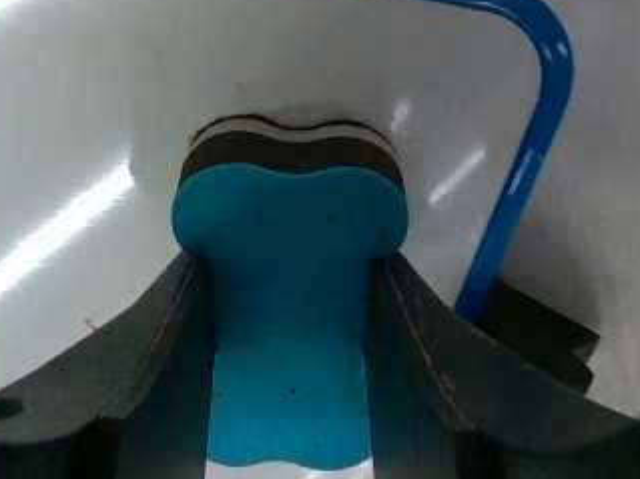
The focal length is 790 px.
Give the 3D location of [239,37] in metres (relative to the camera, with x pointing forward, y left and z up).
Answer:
(0.134, 0.014, 0.035)

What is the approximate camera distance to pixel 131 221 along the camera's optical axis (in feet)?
0.520

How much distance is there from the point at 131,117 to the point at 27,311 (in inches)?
2.13

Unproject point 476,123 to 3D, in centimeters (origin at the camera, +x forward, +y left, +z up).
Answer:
(14.3, -2.8, 2.1)

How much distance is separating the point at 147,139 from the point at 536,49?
73 millimetres

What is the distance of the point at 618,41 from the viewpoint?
159 millimetres

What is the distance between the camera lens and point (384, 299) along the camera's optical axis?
122 mm

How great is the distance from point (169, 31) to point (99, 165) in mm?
32

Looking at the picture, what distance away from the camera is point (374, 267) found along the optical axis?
0.138 metres

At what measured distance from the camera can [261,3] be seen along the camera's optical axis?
0.130 meters

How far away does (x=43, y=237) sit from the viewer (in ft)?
0.523

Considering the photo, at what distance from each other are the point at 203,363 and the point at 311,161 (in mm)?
53

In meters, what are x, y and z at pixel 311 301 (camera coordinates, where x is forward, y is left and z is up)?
(0.145, 0.002, -0.011)

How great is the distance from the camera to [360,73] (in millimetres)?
138

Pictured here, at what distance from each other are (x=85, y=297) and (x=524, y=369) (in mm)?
110

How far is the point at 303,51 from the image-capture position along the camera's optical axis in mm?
136

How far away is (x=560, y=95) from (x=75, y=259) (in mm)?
102

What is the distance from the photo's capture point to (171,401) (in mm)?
78
